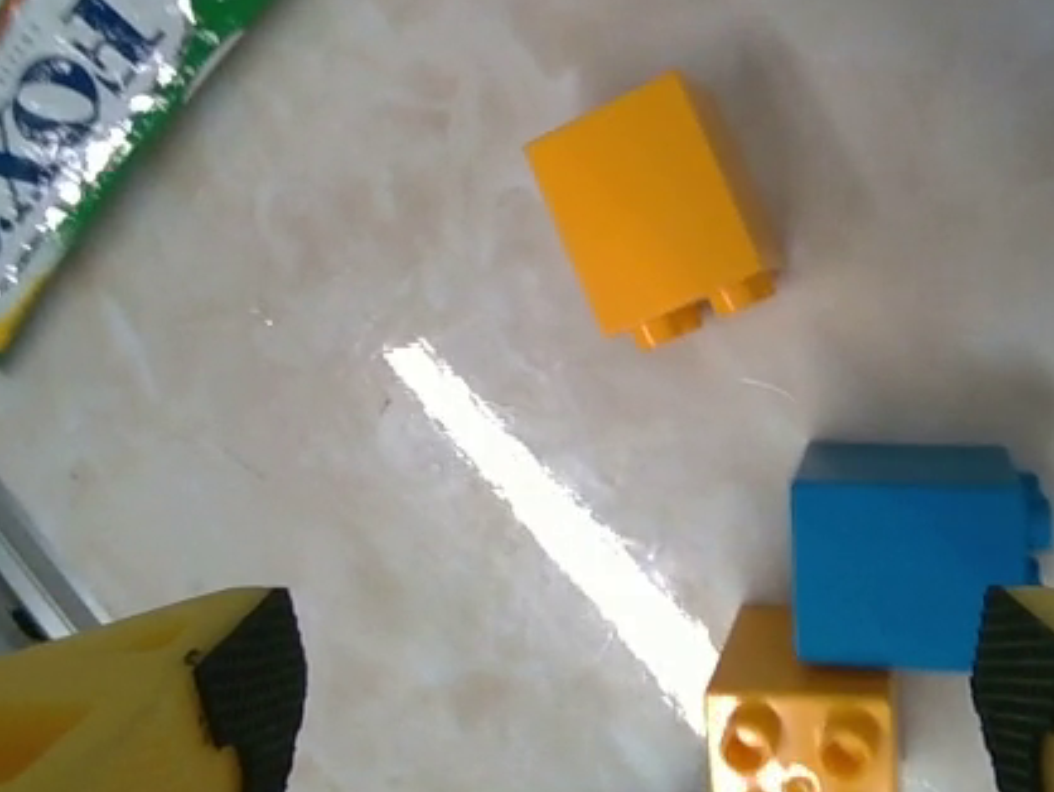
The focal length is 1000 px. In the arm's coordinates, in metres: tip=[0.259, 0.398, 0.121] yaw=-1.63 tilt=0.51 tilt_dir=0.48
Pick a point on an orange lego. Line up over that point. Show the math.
Orange lego: pixel (649, 200)
Where the gripper would land: (791, 428)
Error right in the picture: about -0.021 m
Error up in the picture: about 0.045 m
Picture right, in the arm's axes = (cos(yaw), sin(yaw)) = (cos(-1.63), sin(-1.63)) = (-0.059, -0.998)
Picture up, in the arm's axes = (-sin(yaw), cos(yaw)) = (0.998, -0.059)
Move = error right * picture right + error up * picture up = -0.021 * (-0.059, -0.998) + 0.045 * (0.998, -0.059) = (0.046, 0.018) m
Target = tip + move = (0.259, 0.398) + (0.046, 0.018) = (0.305, 0.416) m
Distance to move = sqrt(0.046^2 + 0.018^2) = 0.049 m
Lined up already (within 0.02 m)? 0.049 >= 0.02, so no
